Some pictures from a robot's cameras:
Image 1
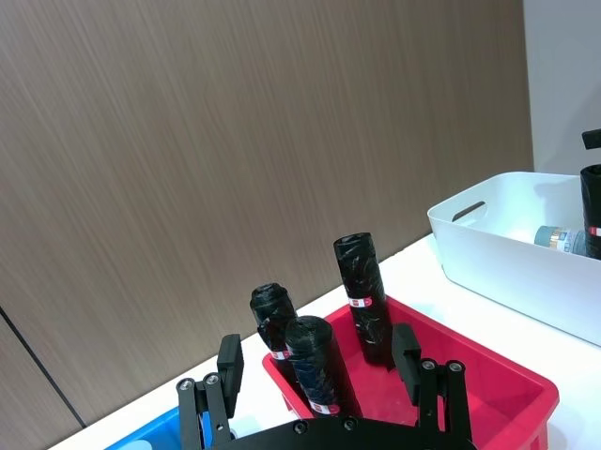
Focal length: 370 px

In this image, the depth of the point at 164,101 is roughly 19.2 inches.
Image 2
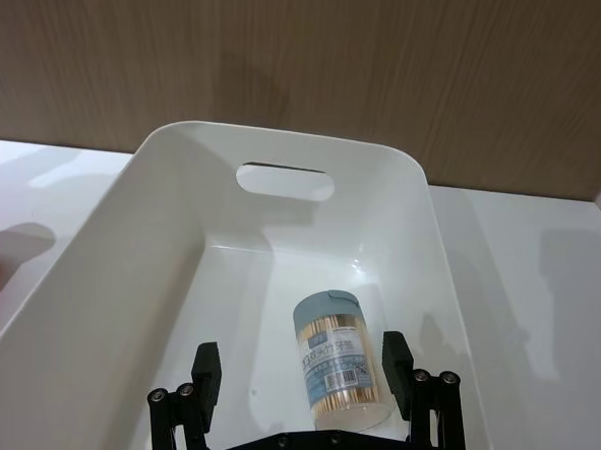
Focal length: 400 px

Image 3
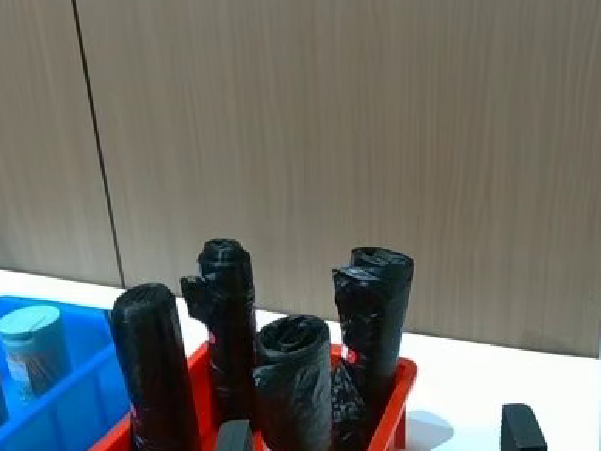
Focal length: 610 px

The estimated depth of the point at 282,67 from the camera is 24.0 inches.
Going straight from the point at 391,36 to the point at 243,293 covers 10.8 inches.
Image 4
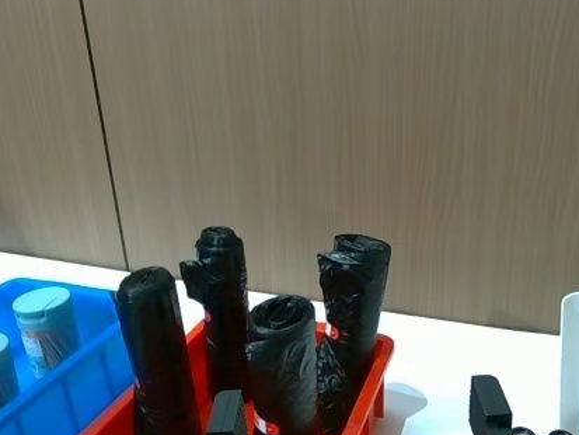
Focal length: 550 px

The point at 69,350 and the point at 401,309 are 14.0 inches apart.
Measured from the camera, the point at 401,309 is 25.4 inches away.
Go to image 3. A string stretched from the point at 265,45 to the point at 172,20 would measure 4.2 inches.
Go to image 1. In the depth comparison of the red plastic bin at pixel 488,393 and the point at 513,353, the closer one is the red plastic bin at pixel 488,393.
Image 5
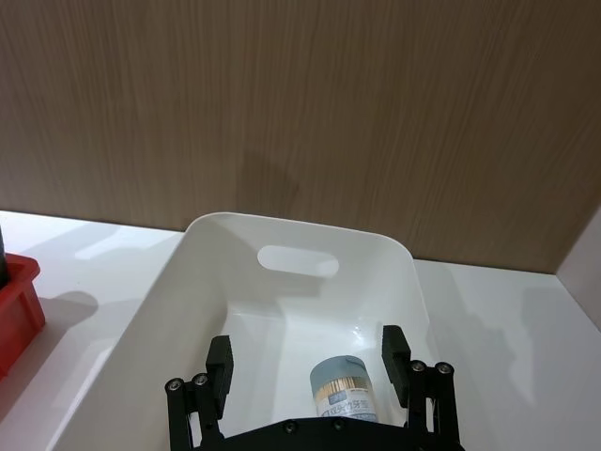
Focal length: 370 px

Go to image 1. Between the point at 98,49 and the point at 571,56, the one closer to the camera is the point at 98,49.
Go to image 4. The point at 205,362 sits 19.6 inches from the camera.
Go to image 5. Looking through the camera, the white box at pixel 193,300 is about 13.1 inches away.
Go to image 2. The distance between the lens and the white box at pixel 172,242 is 12.8 inches.
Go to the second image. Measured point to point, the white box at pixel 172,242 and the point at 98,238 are 3.9 inches apart.
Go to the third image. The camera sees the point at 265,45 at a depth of 24.0 inches.
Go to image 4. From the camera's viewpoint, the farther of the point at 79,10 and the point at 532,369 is the point at 79,10.
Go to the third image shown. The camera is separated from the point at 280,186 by 25.8 inches.
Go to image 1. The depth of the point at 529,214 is 24.0 inches.
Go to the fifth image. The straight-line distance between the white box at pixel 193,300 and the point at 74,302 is 5.9 inches.
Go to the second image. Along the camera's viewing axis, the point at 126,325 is 10.3 inches out.
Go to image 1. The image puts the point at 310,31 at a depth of 22.0 inches.
